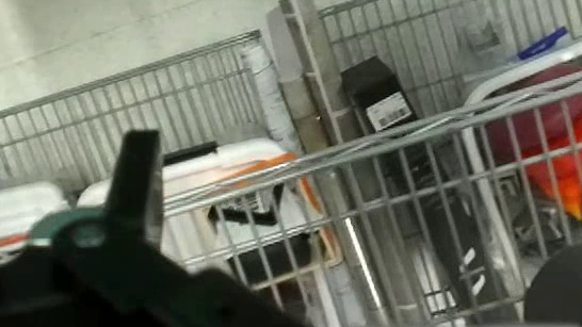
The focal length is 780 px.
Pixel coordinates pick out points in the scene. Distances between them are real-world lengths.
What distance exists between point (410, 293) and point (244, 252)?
332mm

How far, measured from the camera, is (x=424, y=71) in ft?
3.892

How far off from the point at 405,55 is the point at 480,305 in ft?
1.201

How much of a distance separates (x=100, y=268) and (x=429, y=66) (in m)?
1.105

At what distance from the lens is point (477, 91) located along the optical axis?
1.039m

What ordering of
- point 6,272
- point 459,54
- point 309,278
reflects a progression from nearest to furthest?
point 6,272
point 309,278
point 459,54

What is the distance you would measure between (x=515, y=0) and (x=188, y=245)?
61.4 cm

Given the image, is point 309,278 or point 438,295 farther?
point 438,295

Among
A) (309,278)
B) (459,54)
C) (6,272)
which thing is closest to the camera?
(6,272)

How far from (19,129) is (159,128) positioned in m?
0.232

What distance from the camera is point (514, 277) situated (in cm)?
109.7

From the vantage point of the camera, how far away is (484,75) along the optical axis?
3.533ft

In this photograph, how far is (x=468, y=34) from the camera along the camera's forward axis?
113.5 centimetres

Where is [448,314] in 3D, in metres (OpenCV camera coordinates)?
(0.224, 0.215, 1.177)

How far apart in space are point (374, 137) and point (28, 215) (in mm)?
577

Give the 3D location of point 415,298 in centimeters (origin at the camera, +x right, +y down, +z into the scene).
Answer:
(17.8, 19.3, 117.5)

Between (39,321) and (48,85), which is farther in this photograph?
(48,85)

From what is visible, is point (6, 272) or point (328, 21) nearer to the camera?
point (6, 272)

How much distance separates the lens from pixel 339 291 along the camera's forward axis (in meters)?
1.144

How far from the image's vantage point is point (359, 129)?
3.683 ft

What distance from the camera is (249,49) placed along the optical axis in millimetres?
1096

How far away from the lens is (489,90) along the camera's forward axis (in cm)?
103.6

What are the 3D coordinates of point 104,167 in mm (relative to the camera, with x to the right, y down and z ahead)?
(-306, 7, 1278)
